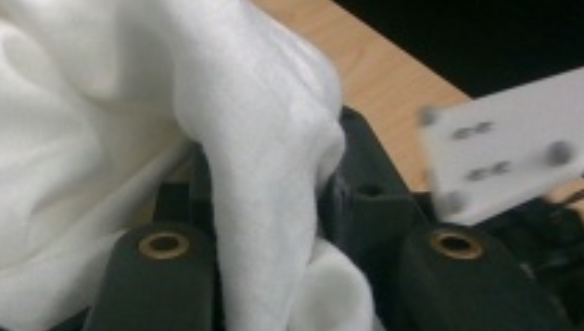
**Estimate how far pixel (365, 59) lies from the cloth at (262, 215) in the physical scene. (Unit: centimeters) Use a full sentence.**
Between the cloth at (262, 215) and pixel (365, 59), the distance is 42.3 cm.

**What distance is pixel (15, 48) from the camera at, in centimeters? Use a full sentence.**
The z-distance from the camera to pixel (15, 48) is 9.9 cm.

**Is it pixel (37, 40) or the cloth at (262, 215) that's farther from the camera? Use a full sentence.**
Between pixel (37, 40) and the cloth at (262, 215), the object deeper in the scene is pixel (37, 40).

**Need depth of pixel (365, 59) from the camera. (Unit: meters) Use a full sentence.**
In this image, the depth of pixel (365, 59) is roughly 0.489 m.

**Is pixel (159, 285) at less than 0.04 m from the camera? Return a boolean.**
false

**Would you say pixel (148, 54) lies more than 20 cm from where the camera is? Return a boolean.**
false

